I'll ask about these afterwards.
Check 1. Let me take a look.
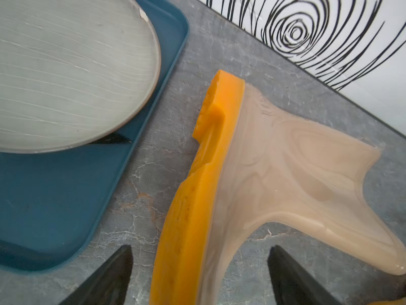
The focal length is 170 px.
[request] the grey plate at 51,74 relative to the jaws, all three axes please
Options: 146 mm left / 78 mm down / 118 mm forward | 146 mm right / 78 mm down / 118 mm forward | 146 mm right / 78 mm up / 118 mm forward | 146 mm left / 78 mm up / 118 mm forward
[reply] 146 mm left / 78 mm up / 118 mm forward
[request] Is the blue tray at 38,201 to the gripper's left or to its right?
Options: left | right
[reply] left
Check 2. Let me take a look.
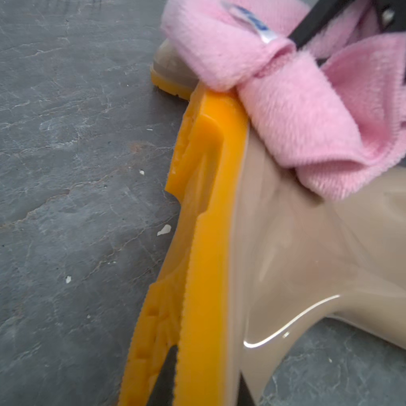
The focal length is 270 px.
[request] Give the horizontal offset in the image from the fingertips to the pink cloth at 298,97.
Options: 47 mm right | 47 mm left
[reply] 47 mm right
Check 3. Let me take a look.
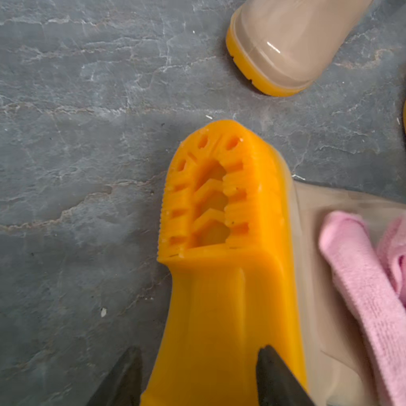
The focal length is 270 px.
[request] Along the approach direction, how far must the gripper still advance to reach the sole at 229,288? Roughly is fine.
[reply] 23 mm
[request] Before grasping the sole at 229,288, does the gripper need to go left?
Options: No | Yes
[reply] No
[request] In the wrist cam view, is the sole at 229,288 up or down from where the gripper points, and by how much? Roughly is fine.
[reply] 7 mm up
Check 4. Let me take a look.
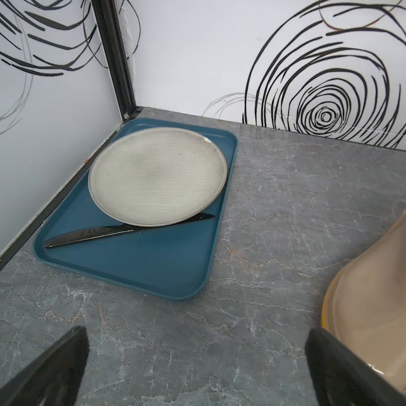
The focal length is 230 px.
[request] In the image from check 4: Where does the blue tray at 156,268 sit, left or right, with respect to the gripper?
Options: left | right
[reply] left
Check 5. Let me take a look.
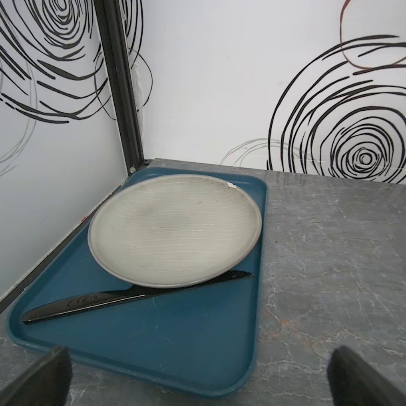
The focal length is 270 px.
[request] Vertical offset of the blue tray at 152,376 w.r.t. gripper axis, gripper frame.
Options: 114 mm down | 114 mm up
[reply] 114 mm down
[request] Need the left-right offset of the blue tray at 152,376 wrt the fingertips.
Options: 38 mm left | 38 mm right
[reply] 38 mm left
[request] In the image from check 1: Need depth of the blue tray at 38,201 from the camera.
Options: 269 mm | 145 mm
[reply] 145 mm
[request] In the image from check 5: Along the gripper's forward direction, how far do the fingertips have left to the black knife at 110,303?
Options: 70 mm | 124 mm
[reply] 124 mm
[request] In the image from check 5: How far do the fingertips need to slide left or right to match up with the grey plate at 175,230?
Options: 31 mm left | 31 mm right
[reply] 31 mm left
